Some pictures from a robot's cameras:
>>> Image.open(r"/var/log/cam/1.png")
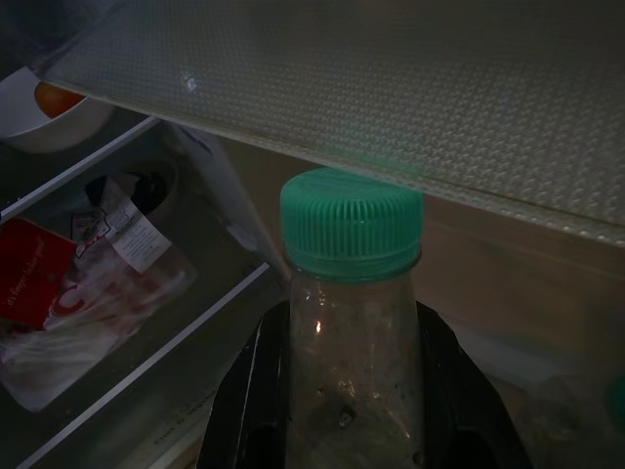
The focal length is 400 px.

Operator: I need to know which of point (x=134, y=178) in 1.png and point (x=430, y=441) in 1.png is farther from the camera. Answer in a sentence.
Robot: From the camera's viewpoint, the farther of point (x=134, y=178) in 1.png and point (x=430, y=441) in 1.png is point (x=134, y=178) in 1.png.
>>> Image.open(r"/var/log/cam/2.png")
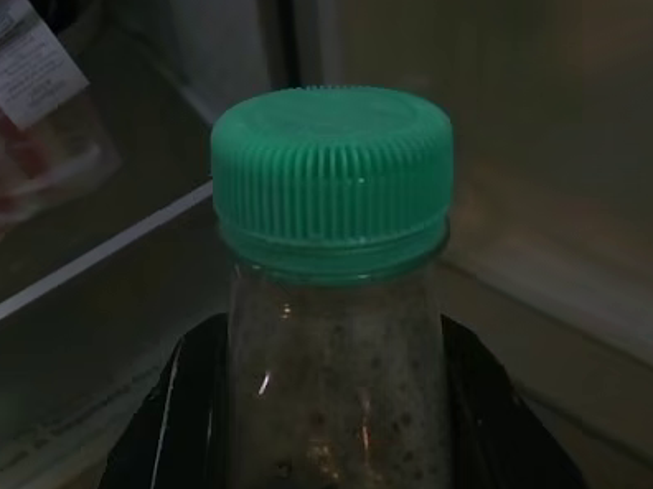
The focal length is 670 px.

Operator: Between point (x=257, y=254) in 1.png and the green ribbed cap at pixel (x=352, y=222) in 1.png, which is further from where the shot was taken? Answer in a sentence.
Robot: Of the green ribbed cap at pixel (x=352, y=222) in 1.png and point (x=257, y=254) in 1.png, the camera is farther from point (x=257, y=254) in 1.png.
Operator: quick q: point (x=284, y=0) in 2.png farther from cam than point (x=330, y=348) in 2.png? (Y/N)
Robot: Y
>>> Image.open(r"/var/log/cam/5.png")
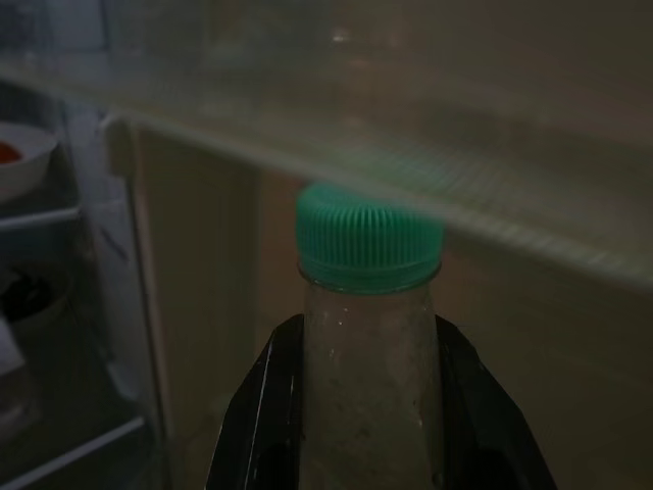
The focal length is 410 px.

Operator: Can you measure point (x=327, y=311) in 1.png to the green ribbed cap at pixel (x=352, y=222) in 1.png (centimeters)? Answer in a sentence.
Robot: Measured point to point, point (x=327, y=311) in 1.png and the green ribbed cap at pixel (x=352, y=222) in 1.png are 1.9 cm apart.
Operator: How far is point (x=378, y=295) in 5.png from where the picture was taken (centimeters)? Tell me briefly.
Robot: The depth of point (x=378, y=295) in 5.png is 7.1 cm.
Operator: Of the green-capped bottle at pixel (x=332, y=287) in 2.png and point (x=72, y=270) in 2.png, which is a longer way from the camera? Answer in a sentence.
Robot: Comparing the green-capped bottle at pixel (x=332, y=287) in 2.png with point (x=72, y=270) in 2.png, the object at greater depth is point (x=72, y=270) in 2.png.
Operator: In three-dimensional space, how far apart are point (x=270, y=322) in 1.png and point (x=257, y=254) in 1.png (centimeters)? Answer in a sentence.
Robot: A string stretched from point (x=270, y=322) in 1.png to point (x=257, y=254) in 1.png would measure 52.9 cm.
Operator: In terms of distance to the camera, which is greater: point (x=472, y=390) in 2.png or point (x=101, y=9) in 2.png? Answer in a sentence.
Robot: Given point (x=472, y=390) in 2.png and point (x=101, y=9) in 2.png, the farther one from the lens is point (x=101, y=9) in 2.png.
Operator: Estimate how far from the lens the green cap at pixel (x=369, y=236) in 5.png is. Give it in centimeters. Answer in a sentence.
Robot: The green cap at pixel (x=369, y=236) in 5.png lies at roughly 6.9 cm from the camera.
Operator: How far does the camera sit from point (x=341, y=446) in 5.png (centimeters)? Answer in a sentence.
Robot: The range from the camera to point (x=341, y=446) in 5.png is 7.8 cm.
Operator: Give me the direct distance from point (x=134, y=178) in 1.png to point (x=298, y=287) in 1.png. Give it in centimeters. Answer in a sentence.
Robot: As the crow flies, point (x=134, y=178) in 1.png to point (x=298, y=287) in 1.png is 66.7 cm.
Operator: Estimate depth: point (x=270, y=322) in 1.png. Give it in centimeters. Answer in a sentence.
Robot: The estimated depth of point (x=270, y=322) in 1.png from the camera is 8.9 cm.
